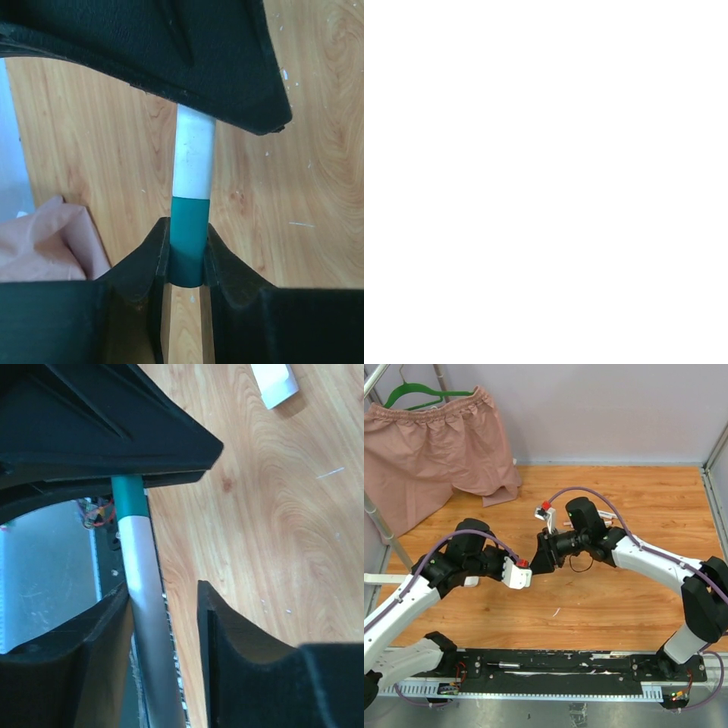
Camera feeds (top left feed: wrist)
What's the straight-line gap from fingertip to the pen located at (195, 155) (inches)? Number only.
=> 2.1
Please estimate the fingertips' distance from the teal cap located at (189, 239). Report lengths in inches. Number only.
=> 1.6
